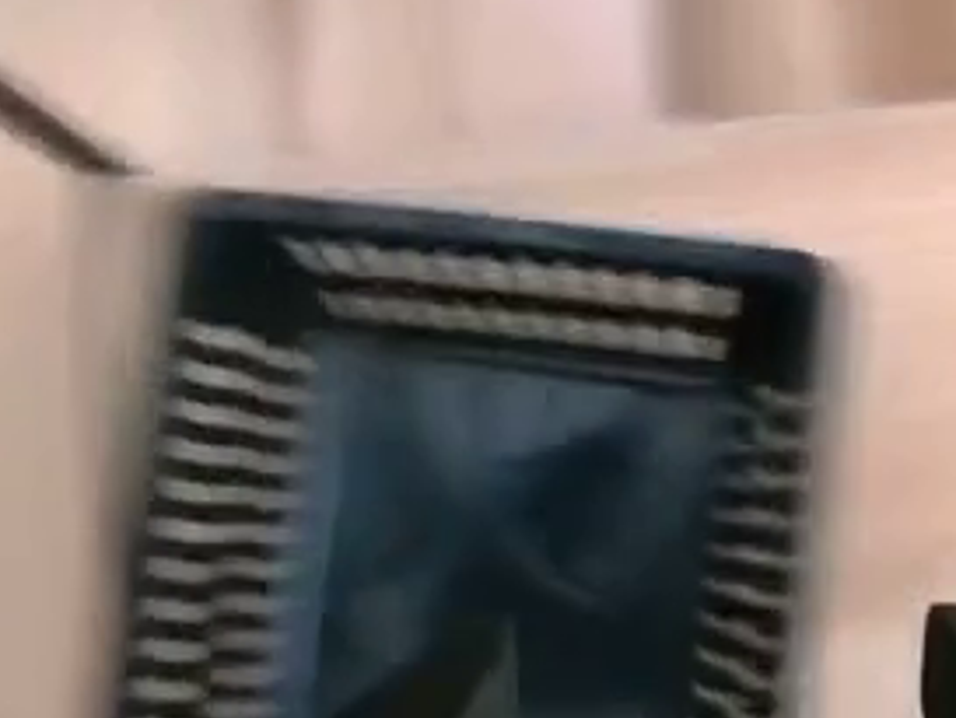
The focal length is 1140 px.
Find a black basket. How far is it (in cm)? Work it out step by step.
Location: (481, 436)
Opposite edges: (129, 606), (790, 684)
Apparent span = sqrt((790 - 129)^2 + (684 - 606)^2) = 666 px
Real span: about 13.2 cm
Depth = focal length * real span / apparent span = 1140 * 13.2 / 666 = 22.6 cm
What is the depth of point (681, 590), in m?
0.23
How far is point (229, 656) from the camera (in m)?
0.23
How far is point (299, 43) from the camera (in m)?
0.29
